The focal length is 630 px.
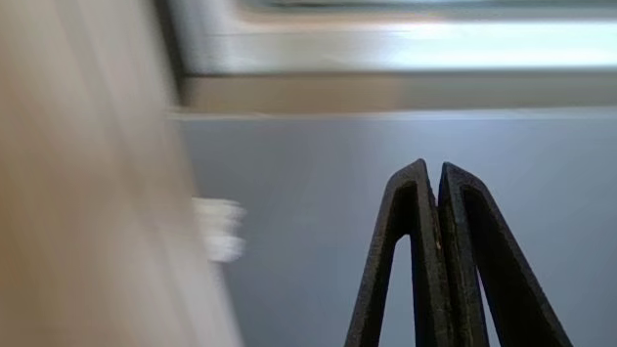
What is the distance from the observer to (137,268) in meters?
0.847

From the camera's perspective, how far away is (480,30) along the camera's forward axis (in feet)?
1.843

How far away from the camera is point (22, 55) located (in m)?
0.640

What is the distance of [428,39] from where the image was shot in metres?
0.573

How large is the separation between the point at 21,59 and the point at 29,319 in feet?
1.495

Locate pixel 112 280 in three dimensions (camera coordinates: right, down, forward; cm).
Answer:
(-25.8, 14.3, 87.0)

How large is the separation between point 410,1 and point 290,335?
0.430 metres

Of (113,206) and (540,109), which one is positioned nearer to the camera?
(540,109)

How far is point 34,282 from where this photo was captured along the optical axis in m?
0.883

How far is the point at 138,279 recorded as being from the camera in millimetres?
863

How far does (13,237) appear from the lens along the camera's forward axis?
2.695 ft

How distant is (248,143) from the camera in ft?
1.914

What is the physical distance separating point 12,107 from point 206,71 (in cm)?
21.4

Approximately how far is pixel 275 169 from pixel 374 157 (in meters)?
0.095

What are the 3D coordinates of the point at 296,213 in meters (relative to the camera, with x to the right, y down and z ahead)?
(-0.010, 0.041, 0.638)

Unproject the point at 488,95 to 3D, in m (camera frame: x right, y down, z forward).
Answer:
(0.163, -0.071, 0.559)

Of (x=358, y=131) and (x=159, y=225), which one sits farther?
(x=159, y=225)

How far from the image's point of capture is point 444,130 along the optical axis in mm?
557

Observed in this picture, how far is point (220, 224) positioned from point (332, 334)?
0.752 ft

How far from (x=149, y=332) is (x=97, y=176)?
0.313m
